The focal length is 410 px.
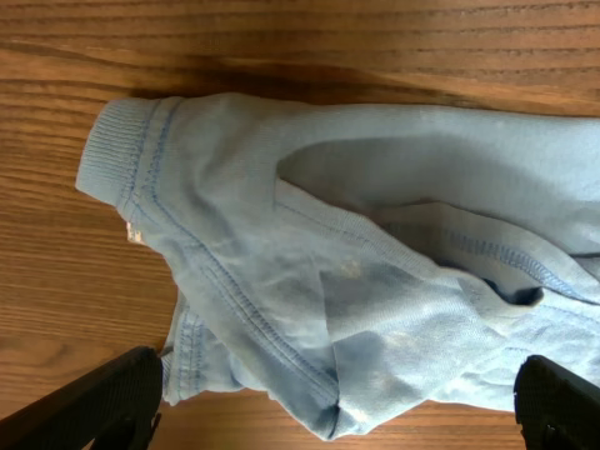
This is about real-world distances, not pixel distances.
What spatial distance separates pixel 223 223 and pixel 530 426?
0.383 ft

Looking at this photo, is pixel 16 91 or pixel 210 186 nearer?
pixel 210 186

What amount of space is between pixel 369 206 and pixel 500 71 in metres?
0.070

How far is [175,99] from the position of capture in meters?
0.151

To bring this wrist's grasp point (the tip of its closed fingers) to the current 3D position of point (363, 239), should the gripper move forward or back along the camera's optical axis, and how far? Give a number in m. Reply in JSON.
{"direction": "forward", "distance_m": 0.050}

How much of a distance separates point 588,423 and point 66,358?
27.3 centimetres

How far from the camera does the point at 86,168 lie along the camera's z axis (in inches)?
5.76

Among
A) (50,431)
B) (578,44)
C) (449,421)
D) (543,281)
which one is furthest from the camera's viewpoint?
(449,421)

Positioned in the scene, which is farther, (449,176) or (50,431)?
(449,176)

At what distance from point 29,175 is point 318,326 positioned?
0.476 feet

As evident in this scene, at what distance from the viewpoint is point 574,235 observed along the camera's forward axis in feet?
0.524

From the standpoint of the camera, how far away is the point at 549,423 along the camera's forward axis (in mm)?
76

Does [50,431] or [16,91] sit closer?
[50,431]

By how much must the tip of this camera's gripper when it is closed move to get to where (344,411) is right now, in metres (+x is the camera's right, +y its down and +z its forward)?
(0.012, 0.054, 0.095)

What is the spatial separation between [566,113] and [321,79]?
0.304 ft

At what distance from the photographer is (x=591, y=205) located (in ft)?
0.509

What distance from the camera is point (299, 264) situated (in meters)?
0.162

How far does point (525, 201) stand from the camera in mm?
161

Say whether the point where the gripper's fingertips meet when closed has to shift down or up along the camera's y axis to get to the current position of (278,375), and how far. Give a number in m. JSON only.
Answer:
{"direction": "down", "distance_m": 0.035}

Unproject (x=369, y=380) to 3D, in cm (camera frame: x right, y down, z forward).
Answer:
(3.2, 7.0, 18.1)

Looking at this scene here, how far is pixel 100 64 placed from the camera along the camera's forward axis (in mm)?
162

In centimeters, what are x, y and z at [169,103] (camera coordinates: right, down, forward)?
(-4.6, -4.3, 15.0)

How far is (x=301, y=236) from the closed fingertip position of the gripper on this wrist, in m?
0.066

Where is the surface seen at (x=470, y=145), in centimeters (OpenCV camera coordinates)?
(6.7, -3.1, 15.3)

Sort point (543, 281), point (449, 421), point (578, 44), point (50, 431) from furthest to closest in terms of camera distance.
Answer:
point (449, 421)
point (543, 281)
point (578, 44)
point (50, 431)

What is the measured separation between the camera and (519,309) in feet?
0.501

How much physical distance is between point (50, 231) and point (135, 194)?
85mm
